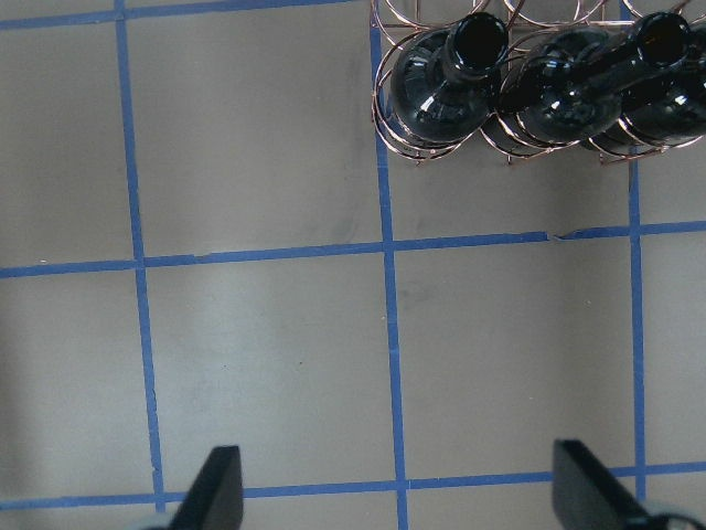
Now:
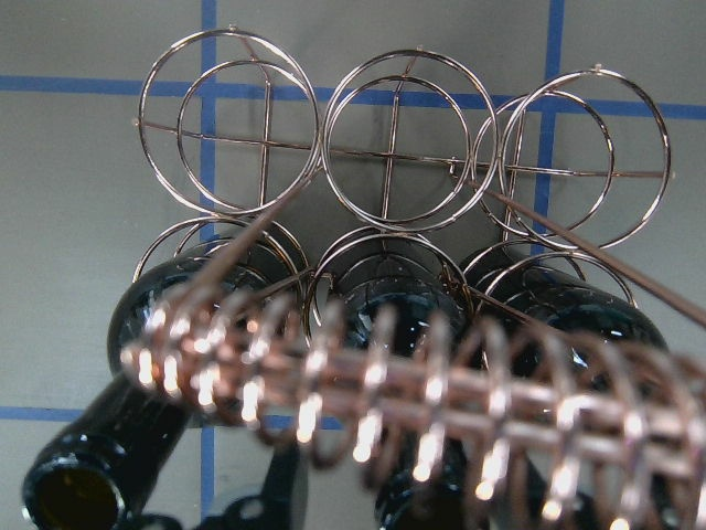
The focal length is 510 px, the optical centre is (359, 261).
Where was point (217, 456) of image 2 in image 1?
[397, 276]
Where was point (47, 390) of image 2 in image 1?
[265, 236]
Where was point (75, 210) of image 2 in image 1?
[280, 93]
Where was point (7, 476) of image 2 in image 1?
[235, 310]
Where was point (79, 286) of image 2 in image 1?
[286, 151]
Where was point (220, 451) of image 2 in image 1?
[399, 271]
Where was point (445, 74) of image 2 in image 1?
out of view
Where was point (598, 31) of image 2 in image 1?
out of view
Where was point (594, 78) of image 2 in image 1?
out of view
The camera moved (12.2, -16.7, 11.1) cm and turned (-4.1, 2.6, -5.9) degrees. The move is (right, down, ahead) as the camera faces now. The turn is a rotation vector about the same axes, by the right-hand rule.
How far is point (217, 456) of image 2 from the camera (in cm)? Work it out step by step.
Match in image 1: (397, 276)
Lens distortion: small
Corrected for the turn = (397, 276) rotated by (4.1, -2.6, 5.9) degrees = (374, 242)
Disparity in y = 242 − 456 = -214 px
Pixels from centre = 242 − 261 = -19 px
Depth = (focal length × move down − pixels from centre × move ahead) / disparity = (510 × (-16.7) − (-19) × 11.1) / (-214) = (-8517 − (-210.9)) / (-214) = -8306.1 / (-214) = 38.8 cm
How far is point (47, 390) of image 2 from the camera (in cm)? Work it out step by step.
Match in image 1: (265, 236)
Lens distortion: small
Corrected for the turn = (265, 236) rotated by (4.1, -2.6, 5.9) degrees = (245, 188)
Disparity in y = 188 − 390 = -202 px
Pixels from centre = 188 − 261 = -73 px
Depth = (focal length × move down − pixels from centre × move ahead) / disparity = (510 × (-16.7) − (-73) × 11.1) / (-202) = (-8517 − (-810.3)) / (-202) = -7706.7 / (-202) = 38.2 cm
